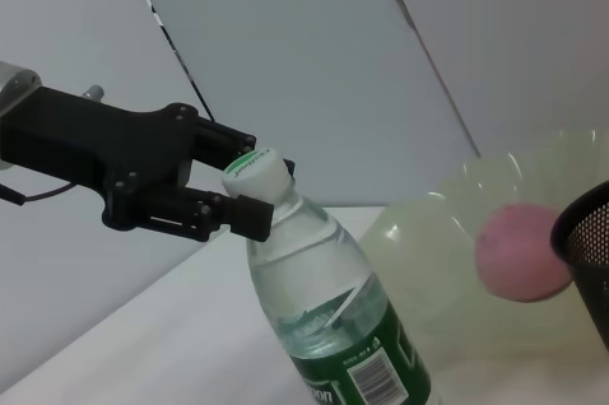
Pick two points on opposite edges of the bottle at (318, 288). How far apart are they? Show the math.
Physical span ≈ 5.9 cm
Endpoints: (267, 316), (369, 261)
Span in the image = √((369 - 267)² + (316 - 261)²) = 116 px
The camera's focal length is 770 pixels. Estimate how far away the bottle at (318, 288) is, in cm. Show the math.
Depth = focal length × physical span / span in the image = 770 × 5.9 / 116 = 39.2 cm
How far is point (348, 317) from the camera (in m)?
0.37
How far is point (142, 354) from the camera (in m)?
0.72
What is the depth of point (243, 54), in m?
0.84
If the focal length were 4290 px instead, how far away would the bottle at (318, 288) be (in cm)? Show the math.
Depth = focal length × physical span / span in the image = 4290 × 5.9 / 116 = 218.2 cm
